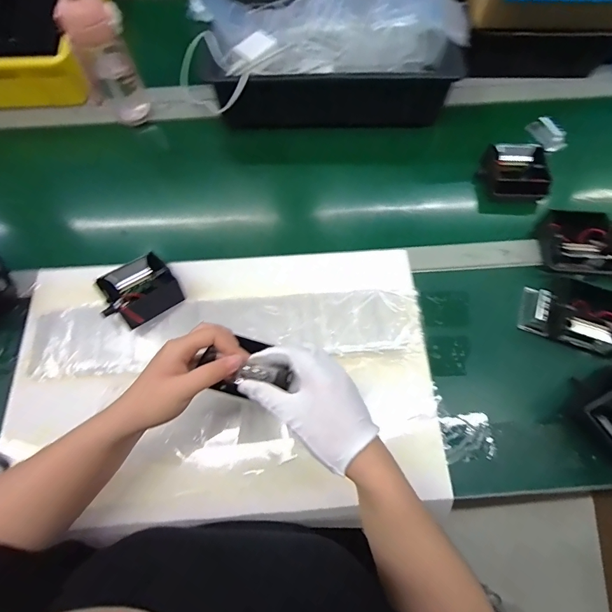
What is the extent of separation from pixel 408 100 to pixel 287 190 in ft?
1.72

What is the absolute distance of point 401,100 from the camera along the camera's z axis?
61.7cm

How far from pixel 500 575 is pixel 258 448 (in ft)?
2.28

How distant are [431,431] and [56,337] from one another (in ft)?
1.61

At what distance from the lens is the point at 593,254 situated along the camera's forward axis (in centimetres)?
51.2

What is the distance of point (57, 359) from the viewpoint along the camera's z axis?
470 mm

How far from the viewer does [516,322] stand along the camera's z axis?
51.6cm

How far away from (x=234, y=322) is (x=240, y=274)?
8.8 centimetres

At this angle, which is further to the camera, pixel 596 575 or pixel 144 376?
pixel 596 575

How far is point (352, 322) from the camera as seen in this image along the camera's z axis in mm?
499

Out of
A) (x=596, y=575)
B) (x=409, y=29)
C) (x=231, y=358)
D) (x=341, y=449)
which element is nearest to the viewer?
(x=341, y=449)

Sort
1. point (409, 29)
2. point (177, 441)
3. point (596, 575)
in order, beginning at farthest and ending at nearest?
point (596, 575), point (409, 29), point (177, 441)

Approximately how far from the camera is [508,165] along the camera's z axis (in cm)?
59.7

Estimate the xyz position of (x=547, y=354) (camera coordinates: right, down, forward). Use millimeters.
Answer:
(323, 65, 499)

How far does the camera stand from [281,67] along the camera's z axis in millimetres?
634

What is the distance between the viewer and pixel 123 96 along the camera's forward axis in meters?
0.63

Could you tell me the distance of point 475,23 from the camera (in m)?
0.59

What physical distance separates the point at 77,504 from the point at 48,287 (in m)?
0.30

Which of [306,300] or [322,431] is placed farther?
[306,300]

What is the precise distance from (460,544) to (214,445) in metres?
0.71

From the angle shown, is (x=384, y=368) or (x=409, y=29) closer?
(x=384, y=368)

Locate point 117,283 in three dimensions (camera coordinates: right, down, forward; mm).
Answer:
(-246, -29, 486)

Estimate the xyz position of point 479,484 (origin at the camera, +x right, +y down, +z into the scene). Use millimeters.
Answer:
(206, 212, 443)
